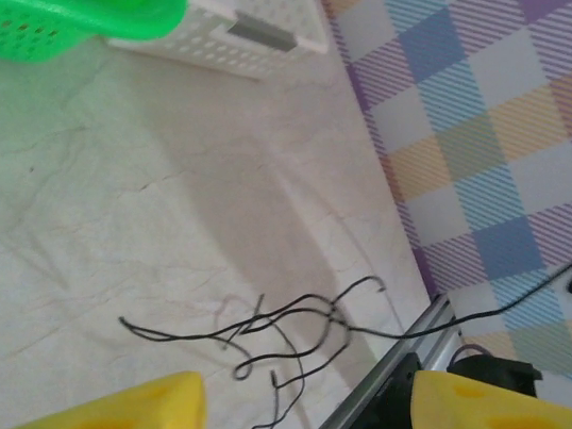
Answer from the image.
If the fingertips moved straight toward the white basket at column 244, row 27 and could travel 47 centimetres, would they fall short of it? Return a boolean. False
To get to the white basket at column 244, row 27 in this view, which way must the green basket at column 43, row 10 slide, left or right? Right.
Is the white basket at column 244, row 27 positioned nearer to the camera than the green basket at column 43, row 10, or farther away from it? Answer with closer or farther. Farther.
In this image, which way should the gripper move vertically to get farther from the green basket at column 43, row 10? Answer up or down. Down.
